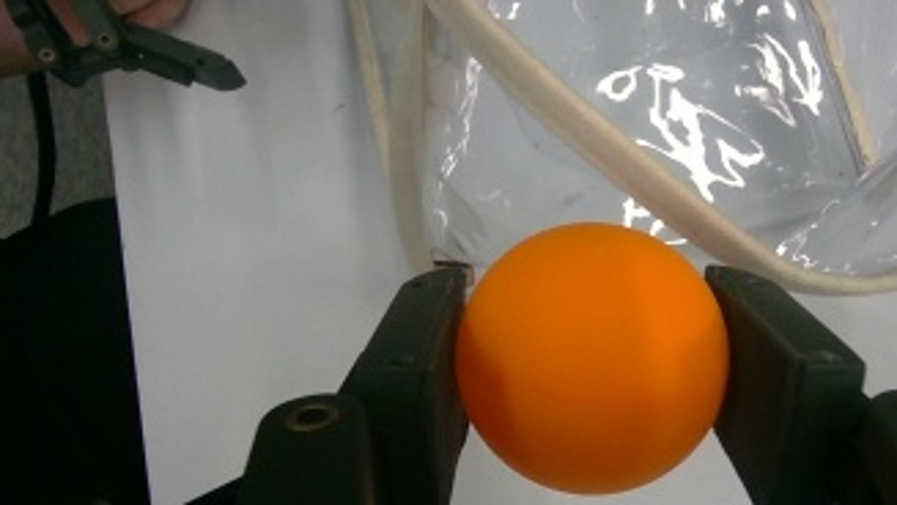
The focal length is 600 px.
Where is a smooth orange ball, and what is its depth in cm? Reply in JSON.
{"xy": [591, 358], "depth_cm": 8.8}
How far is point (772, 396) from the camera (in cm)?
8.3
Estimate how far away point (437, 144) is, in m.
0.322
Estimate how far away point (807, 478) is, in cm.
8.2
